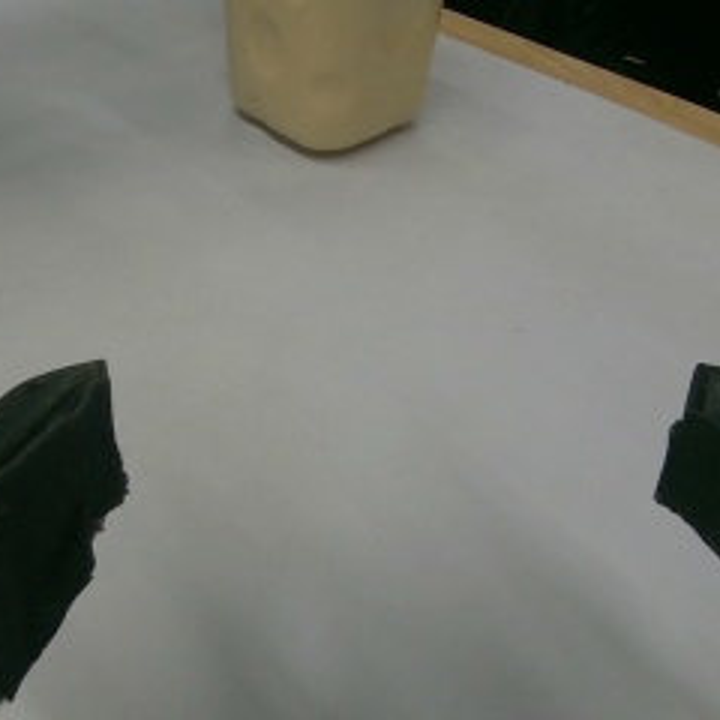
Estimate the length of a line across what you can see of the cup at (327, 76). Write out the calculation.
Real size ≈ 9.8 cm
Edges: (229, 76), (427, 76)
Size in pixels = 427 - 229 = 198 px
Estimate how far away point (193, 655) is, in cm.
15.7
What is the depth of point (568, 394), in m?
0.225
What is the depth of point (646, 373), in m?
0.234
